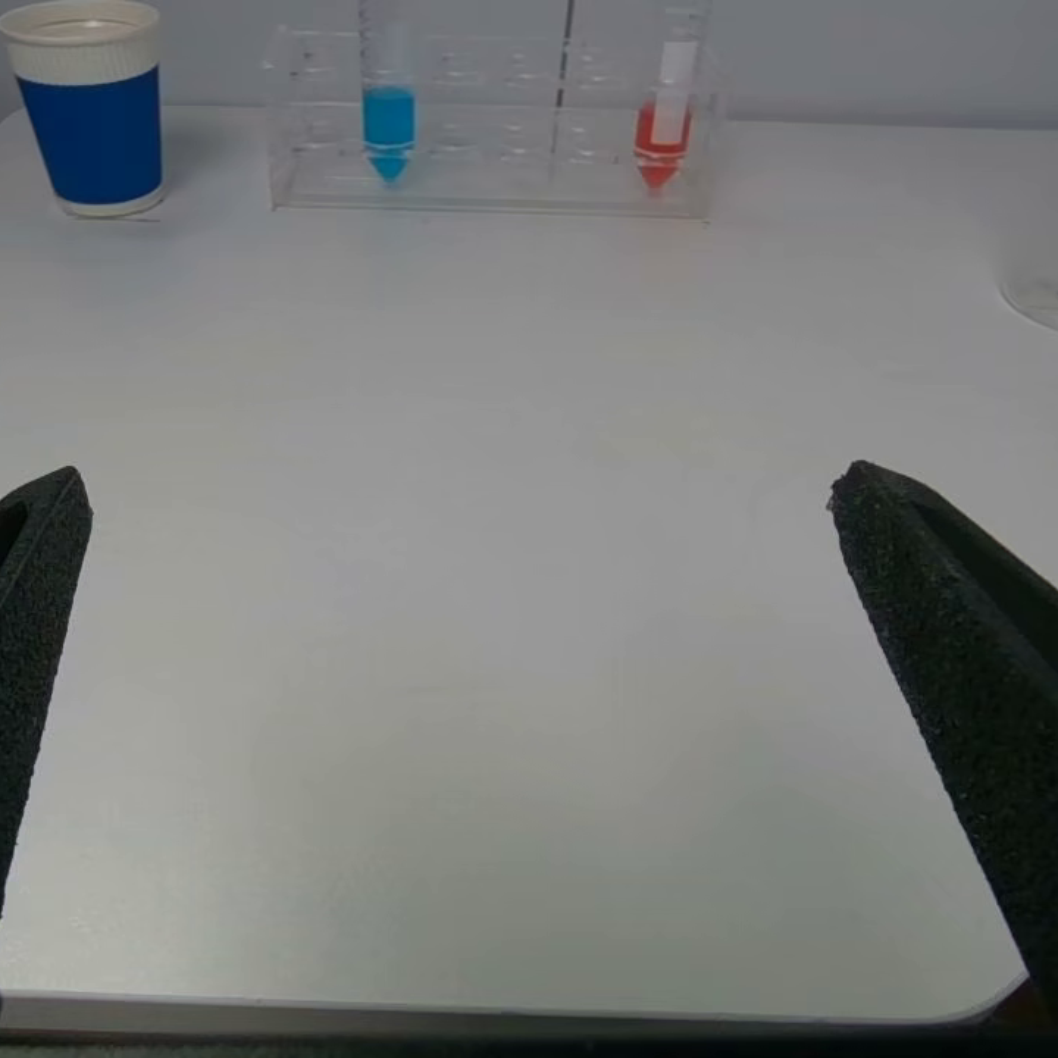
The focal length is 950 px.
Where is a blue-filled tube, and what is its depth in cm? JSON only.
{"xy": [390, 125], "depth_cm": 50.0}
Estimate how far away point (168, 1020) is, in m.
0.21
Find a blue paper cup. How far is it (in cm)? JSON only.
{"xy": [91, 105], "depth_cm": 46.3}
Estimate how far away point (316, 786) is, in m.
0.25
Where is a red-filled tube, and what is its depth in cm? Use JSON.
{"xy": [660, 141], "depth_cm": 50.6}
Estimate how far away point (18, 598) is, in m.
0.10
